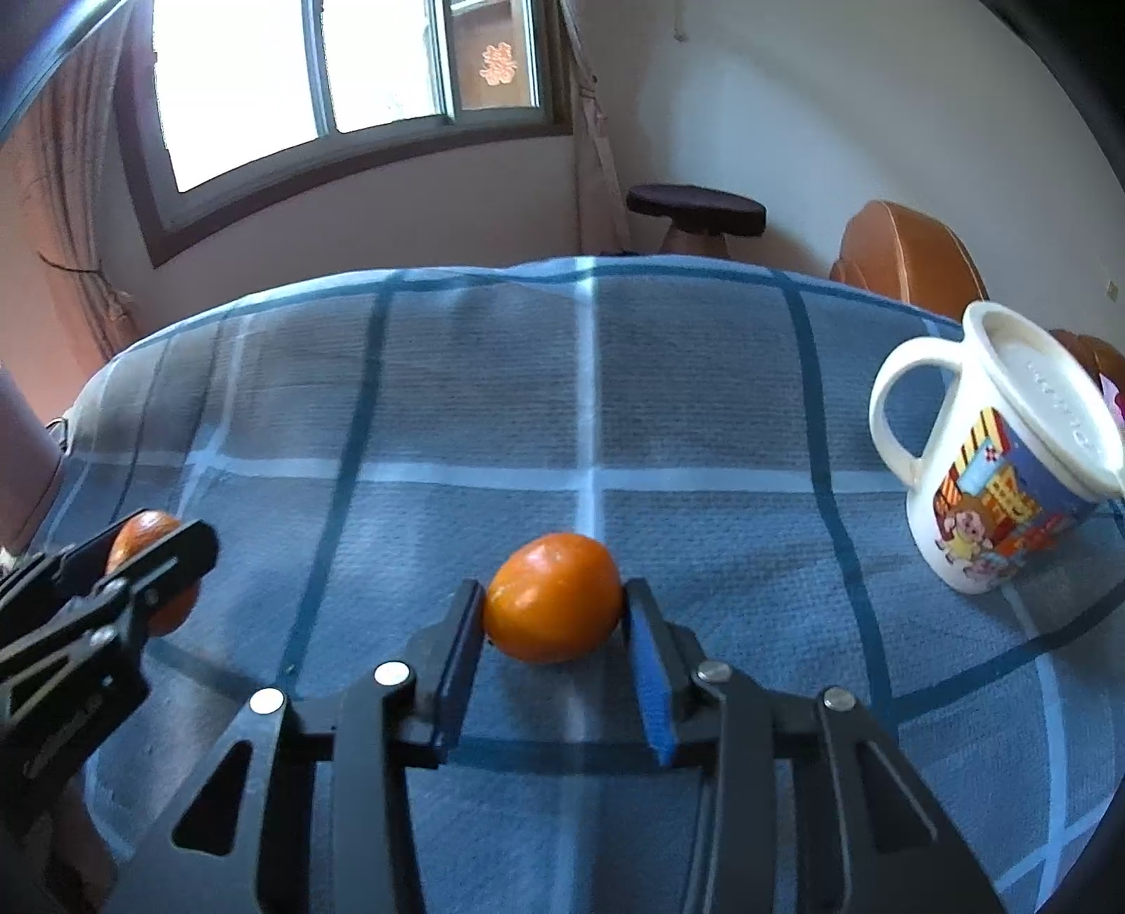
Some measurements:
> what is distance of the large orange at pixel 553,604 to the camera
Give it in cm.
Approximately 9.9cm.
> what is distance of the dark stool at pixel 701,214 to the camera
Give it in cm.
Approximately 141.0cm.
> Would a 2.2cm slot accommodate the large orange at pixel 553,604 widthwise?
No.
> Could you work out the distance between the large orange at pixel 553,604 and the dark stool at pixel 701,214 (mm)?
Around 1818mm, point to point.
